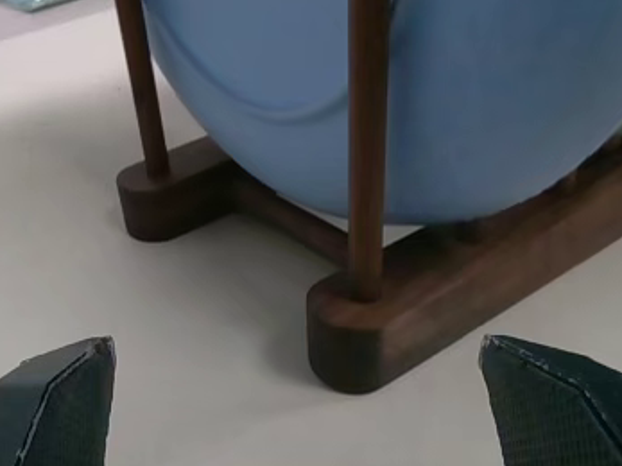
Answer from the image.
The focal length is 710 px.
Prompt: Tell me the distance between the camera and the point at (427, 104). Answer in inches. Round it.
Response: 6

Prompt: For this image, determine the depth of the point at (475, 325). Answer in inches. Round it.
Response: 8

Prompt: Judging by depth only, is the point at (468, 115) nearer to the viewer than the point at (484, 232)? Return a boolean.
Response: True

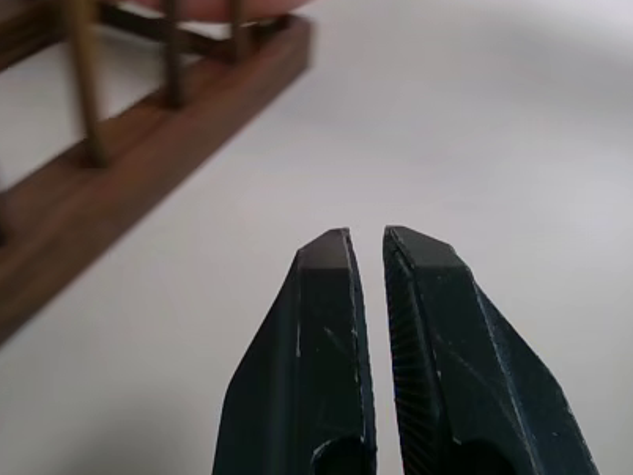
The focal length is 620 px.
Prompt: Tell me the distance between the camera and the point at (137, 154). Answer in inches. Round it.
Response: 7

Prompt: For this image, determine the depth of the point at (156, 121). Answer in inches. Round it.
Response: 8

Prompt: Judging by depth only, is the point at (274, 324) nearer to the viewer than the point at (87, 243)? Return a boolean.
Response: True

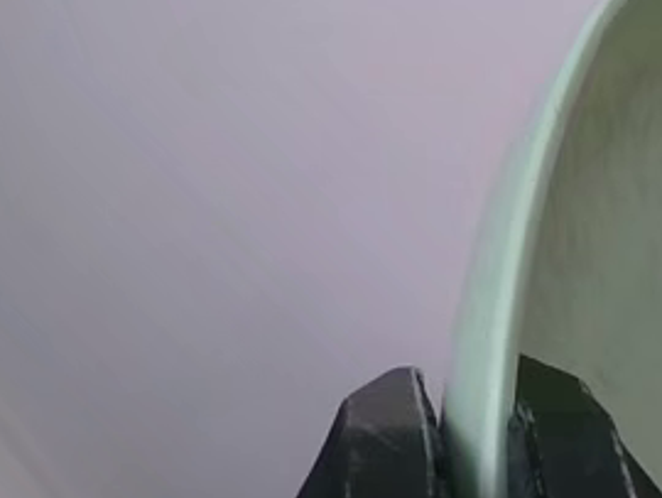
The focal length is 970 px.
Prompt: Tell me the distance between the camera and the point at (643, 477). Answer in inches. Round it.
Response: 3

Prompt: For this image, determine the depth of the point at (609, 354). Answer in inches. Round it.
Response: 5

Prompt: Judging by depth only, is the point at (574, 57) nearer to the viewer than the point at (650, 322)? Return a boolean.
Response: True

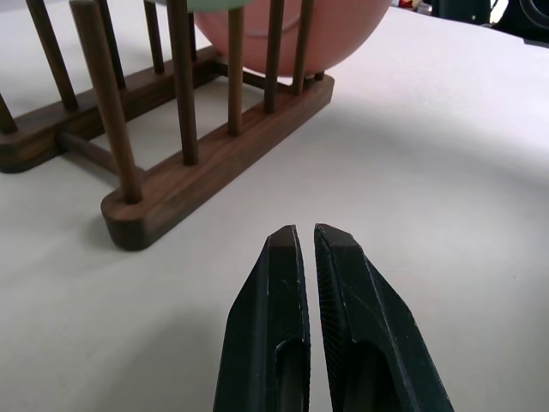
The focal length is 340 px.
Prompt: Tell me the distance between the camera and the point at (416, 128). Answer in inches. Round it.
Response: 11

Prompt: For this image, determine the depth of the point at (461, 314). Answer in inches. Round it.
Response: 6

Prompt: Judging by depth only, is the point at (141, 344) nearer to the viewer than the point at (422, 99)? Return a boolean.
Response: True

